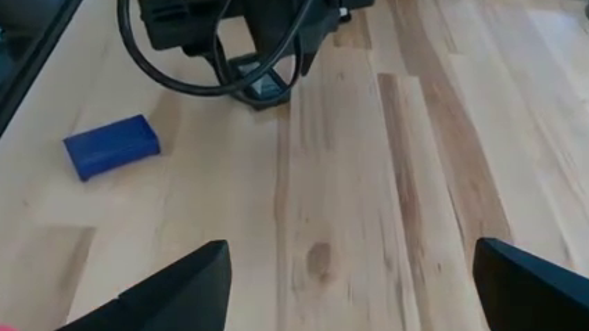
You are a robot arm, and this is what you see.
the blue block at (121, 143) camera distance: 34.1cm
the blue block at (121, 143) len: 6.1cm
